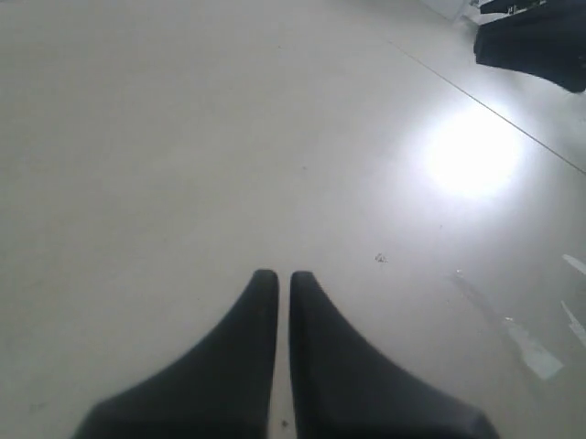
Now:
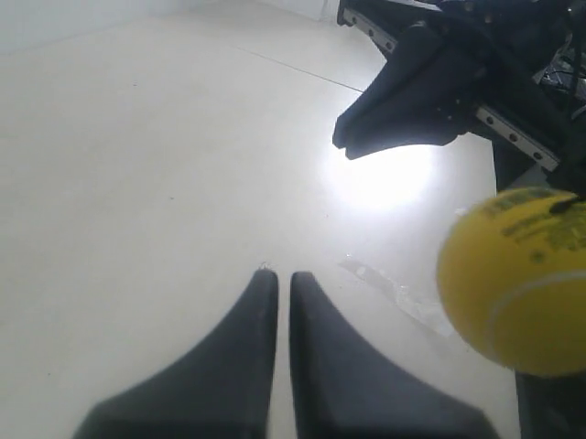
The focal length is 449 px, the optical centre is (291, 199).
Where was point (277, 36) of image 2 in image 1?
[409, 26]
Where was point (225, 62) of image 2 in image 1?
[358, 42]
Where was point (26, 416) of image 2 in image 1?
[176, 334]
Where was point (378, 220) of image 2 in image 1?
[488, 245]
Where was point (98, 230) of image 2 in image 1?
[240, 181]
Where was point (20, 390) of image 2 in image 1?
[172, 309]
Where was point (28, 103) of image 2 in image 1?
[186, 41]
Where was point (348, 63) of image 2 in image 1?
[474, 72]
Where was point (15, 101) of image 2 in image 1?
[174, 36]
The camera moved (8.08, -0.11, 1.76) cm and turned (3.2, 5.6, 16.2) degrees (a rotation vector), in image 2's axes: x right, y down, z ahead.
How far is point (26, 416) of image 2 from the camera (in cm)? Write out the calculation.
Same point in image 1: (176, 334)
Lens distortion: small
Corrected for the turn = (176, 334) rotated by (-3.2, -5.6, -16.2) degrees = (174, 400)
Shift in x = 174 − 26 = 148 px
Pixels from centre = 174 − 291 = -117 px
Depth = (focal length × move right − pixels from centre × move ahead) ÷ shift = (449 × 8.08 − (-117) × 1.76) ÷ 148 = (3627.92 − (-205.92)) ÷ 148 = 3833.84 ÷ 148 = 25.9 cm
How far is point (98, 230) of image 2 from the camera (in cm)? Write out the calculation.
Same point in image 1: (240, 181)
Lens distortion: small
Corrected for the turn = (240, 181) rotated by (-3.2, -5.6, -16.2) degrees = (196, 227)
Shift in x = 196 − 98 = 98 px
Pixels from centre = 196 − 291 = -95 px
Depth = (focal length × move right − pixels from centre × move ahead) ÷ shift = (449 × 8.08 − (-95) × 1.76) ÷ 98 = (3627.92 − (-167.2)) ÷ 98 = 3795.12 ÷ 98 = 38.7 cm
